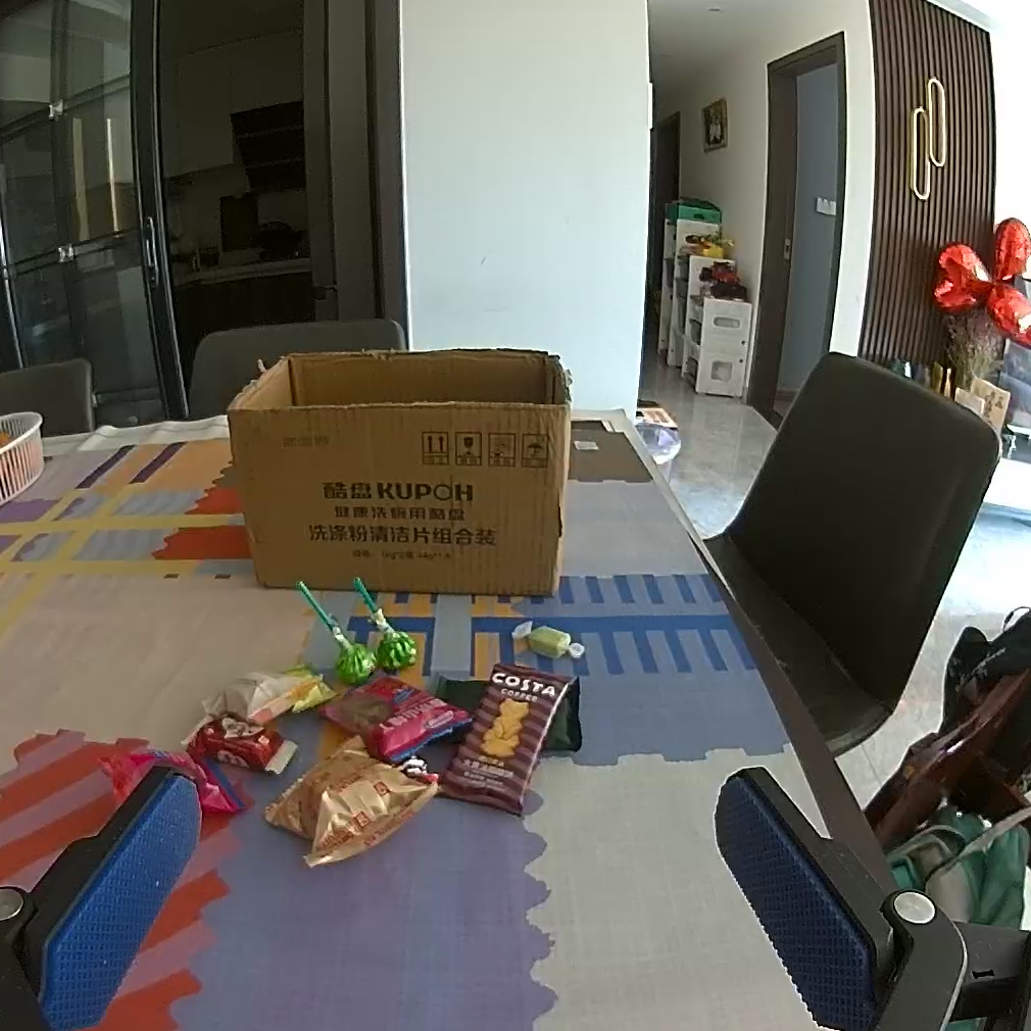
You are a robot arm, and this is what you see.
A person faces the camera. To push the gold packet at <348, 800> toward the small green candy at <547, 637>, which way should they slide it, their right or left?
left

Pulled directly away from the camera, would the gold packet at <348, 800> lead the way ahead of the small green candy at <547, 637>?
no

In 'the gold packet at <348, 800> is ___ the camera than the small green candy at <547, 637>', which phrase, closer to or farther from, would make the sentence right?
closer to

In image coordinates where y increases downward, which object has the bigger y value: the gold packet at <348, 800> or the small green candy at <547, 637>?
the gold packet

